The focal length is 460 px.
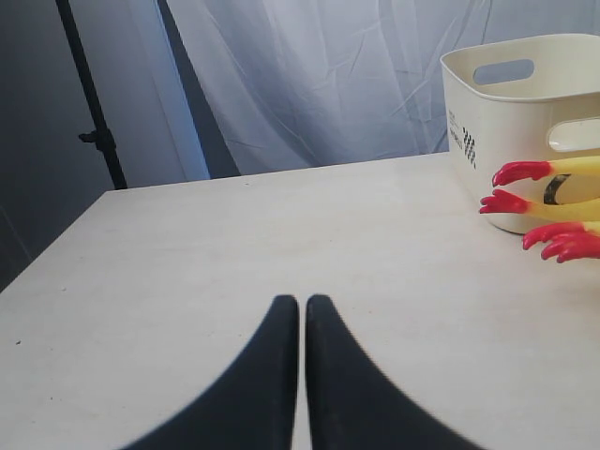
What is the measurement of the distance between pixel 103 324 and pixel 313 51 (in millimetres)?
554

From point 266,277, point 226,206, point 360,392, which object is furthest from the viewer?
point 226,206

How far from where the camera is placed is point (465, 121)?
0.47 m

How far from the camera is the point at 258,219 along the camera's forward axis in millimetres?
585

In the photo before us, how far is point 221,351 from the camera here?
39.1 cm

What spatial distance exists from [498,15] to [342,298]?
0.54 meters

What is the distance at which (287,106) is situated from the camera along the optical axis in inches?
34.90

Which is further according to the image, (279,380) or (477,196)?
(477,196)

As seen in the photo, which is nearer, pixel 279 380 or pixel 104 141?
pixel 279 380

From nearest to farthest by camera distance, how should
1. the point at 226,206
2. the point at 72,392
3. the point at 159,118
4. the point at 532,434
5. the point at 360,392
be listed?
the point at 360,392 < the point at 532,434 < the point at 72,392 < the point at 226,206 < the point at 159,118

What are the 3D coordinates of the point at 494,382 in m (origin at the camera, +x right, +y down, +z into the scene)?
(0.135, 0.123, 0.322)

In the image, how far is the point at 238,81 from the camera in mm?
907

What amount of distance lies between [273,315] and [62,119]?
1058 mm

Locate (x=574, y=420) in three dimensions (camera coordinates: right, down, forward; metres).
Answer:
(0.170, 0.134, 0.288)

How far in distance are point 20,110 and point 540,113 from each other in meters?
1.03

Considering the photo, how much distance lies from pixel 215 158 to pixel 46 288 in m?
0.62

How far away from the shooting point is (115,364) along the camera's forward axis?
399 millimetres

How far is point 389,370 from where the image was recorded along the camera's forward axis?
0.34 metres

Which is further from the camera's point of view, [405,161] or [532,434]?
[405,161]

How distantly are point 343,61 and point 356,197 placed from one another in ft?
1.00

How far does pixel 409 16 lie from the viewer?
72.8 cm

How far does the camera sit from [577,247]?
31.1 cm

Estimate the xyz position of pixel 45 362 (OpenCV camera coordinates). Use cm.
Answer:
(-22.5, 14.1, 41.5)
